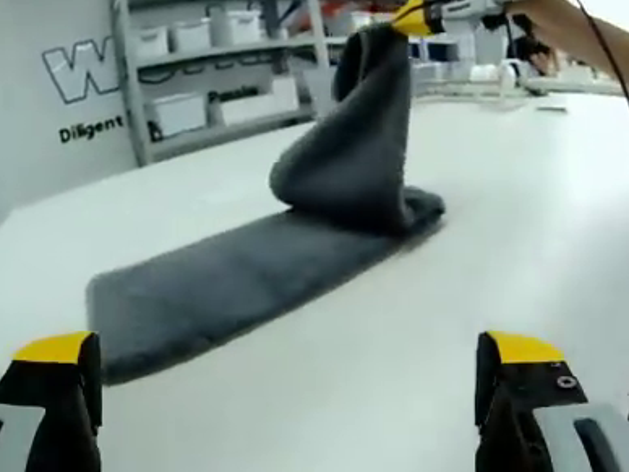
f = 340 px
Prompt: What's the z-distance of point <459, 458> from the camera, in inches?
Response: roughly 5.2 in

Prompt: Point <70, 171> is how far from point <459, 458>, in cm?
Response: roughly 280.9 cm

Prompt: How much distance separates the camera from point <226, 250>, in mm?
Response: roughly 367 mm

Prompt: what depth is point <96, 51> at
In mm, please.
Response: roughly 1961 mm

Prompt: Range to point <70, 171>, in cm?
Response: roughly 210.7 cm

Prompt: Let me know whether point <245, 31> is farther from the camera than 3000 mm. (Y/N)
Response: N

